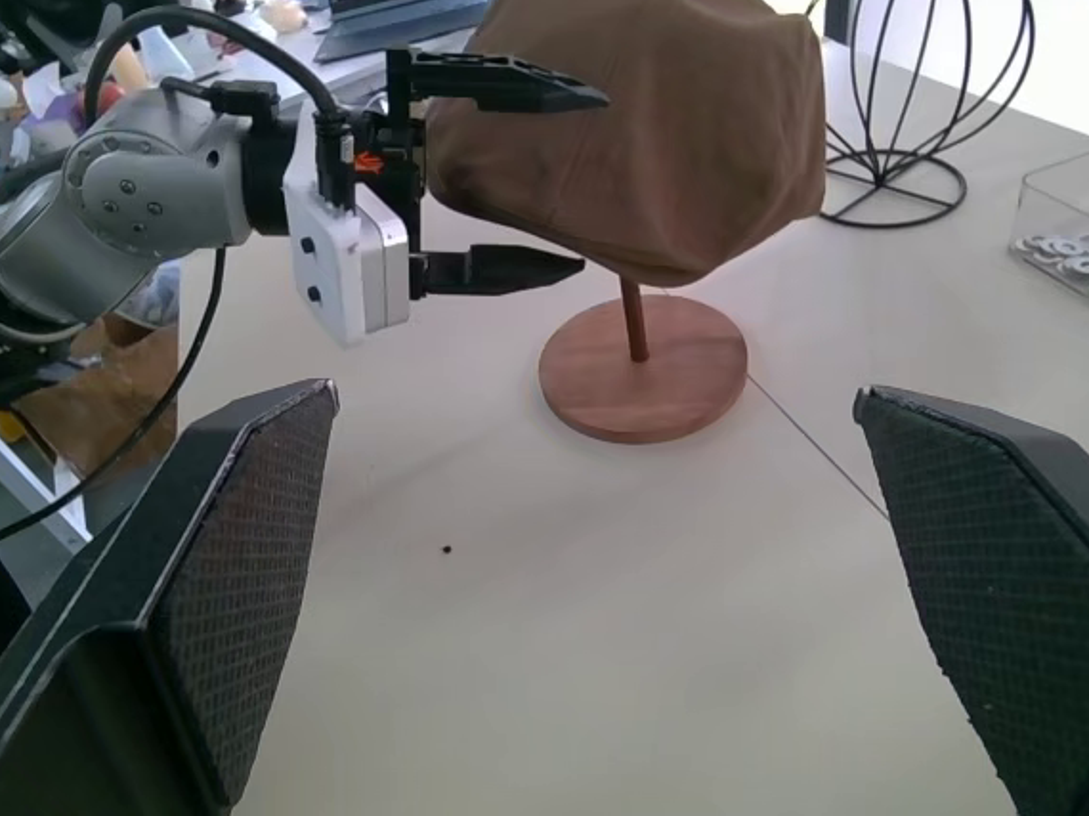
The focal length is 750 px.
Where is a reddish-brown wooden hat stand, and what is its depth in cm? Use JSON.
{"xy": [644, 367], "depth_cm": 52.4}
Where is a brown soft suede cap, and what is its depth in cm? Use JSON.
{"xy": [661, 184], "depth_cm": 33.9}
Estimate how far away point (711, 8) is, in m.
0.35
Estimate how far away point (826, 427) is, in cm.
46.1
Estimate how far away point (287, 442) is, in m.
0.09
